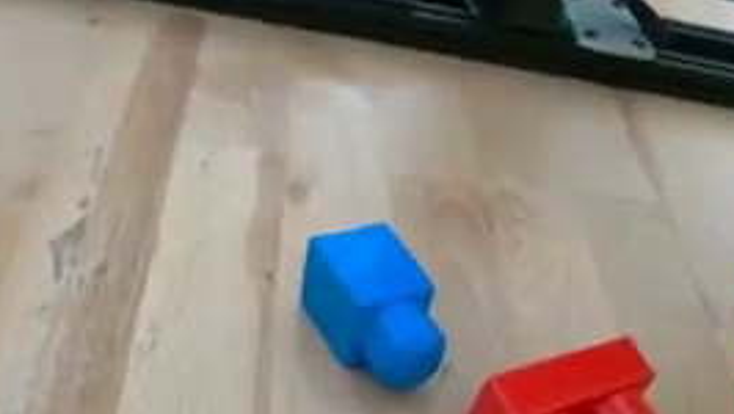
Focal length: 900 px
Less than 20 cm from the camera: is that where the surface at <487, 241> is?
Nope.
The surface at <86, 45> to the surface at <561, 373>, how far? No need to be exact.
29 cm
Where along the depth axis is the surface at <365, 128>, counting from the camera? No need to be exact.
44 cm or so.
